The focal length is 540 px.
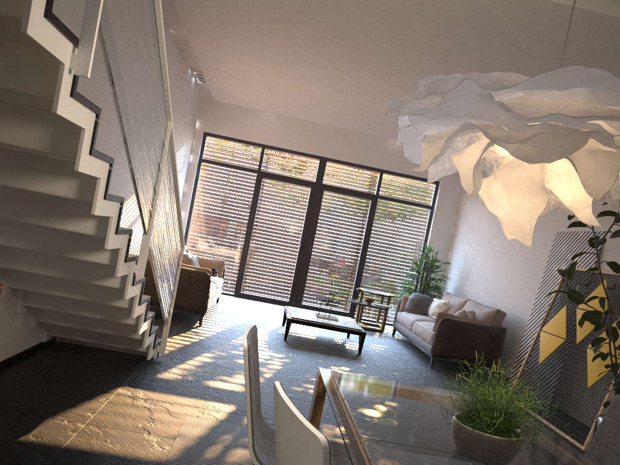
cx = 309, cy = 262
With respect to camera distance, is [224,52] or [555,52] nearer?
[555,52]

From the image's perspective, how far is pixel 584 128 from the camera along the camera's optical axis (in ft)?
4.89

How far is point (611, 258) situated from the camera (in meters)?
5.44

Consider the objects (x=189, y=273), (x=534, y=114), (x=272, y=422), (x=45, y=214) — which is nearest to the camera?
(x=534, y=114)

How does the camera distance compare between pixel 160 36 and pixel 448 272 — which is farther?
pixel 448 272

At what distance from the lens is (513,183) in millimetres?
1638

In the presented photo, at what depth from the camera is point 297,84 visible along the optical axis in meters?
7.47

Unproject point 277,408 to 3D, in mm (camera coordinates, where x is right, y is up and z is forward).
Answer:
(-89, -403, 1477)

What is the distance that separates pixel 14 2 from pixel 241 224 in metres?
8.55

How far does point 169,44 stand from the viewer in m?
6.79

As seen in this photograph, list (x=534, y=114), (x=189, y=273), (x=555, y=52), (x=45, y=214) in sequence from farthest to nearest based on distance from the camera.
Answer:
1. (x=189, y=273)
2. (x=555, y=52)
3. (x=45, y=214)
4. (x=534, y=114)

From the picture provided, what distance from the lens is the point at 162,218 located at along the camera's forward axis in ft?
12.2

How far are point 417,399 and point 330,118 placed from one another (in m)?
7.35

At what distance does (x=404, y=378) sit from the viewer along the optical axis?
604 cm

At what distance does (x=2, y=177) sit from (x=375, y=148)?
8.24 metres

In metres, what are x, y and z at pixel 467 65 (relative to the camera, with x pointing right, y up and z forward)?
(1.63, 2.04, 5.55)

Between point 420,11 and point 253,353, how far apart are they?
11.9 feet

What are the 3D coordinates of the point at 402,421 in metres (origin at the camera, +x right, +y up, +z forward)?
(0.36, -0.61, 2.07)

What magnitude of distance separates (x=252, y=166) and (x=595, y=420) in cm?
724

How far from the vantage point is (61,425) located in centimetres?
309

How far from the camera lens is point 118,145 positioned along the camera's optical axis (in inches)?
217

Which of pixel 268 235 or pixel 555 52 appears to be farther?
pixel 268 235

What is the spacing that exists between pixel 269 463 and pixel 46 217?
1.73m
